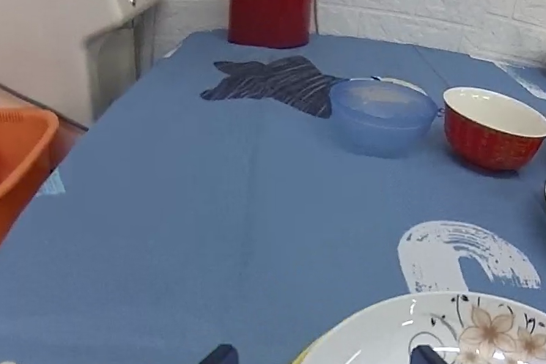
[request] Do you think the blue plastic bowl at (x=381, y=119) is too wide for the gripper fingers if they open to 0.2 m?
1) No
2) Yes
[reply] 1
[request] Compared with the red bowl at (x=493, y=130), is the blue plastic bowl at (x=381, y=119) on the right or the left in the picture?
1) left
2) right
[reply] 1
